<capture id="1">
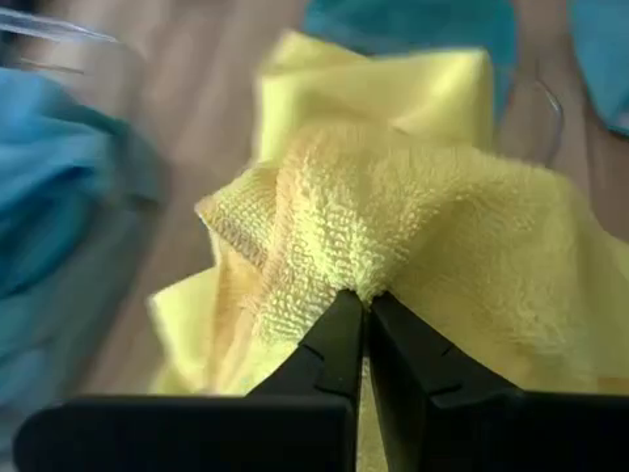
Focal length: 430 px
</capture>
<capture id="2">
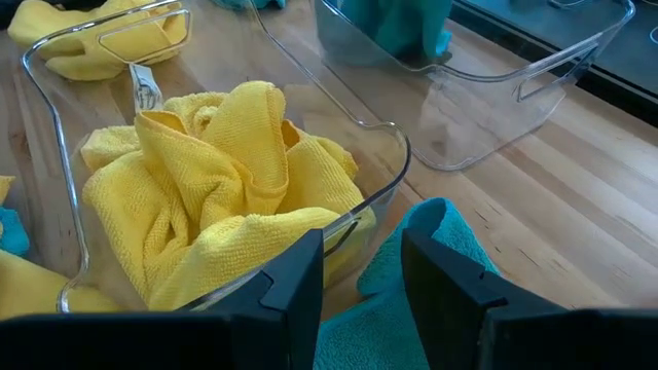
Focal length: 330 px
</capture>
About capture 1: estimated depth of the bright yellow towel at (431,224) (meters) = 0.110
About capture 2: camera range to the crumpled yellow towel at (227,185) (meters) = 0.219
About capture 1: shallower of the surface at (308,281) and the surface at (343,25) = surface at (308,281)
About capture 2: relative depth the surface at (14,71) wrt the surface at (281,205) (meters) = 0.186
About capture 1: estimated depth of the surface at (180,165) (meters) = 0.328
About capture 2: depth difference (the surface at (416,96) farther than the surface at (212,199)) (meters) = 0.145
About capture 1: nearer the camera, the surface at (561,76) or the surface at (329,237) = surface at (329,237)
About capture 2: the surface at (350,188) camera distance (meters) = 0.217
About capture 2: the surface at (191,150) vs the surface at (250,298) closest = surface at (250,298)
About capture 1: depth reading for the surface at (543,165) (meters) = 0.306
